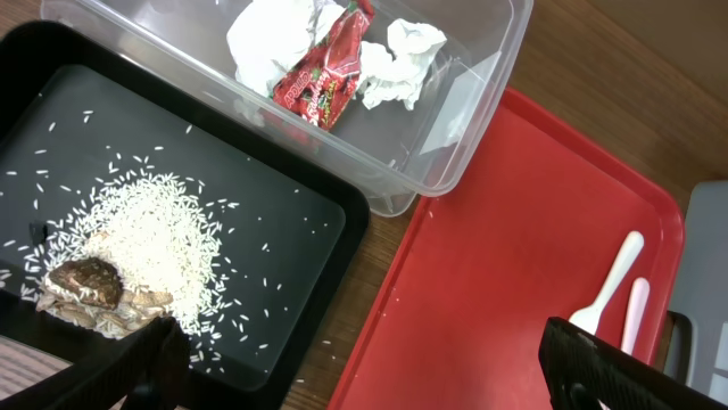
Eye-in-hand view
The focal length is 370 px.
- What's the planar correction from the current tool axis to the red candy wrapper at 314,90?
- Move the gripper 4.1 centimeters to the left and 2.5 centimeters up.
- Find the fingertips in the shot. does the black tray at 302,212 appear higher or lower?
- In the shot, the black tray at 302,212 appears higher than the fingertips.
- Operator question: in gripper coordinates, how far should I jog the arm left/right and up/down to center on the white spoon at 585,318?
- The alignment correction needed for the white spoon at 585,318 in the gripper's own frame is 21.8 centimeters to the right and 18.6 centimeters down.
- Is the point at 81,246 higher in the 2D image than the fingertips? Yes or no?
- Yes.
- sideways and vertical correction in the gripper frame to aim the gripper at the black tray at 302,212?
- To center the black tray at 302,212 on the tool axis, the gripper moves 5.2 centimeters to the left and 6.8 centimeters down.
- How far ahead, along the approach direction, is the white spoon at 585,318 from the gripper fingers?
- Estimated 20.6 centimeters.
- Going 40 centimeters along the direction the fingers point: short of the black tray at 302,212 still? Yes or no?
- No.
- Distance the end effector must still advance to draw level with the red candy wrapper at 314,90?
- Approx. 23.8 centimeters.
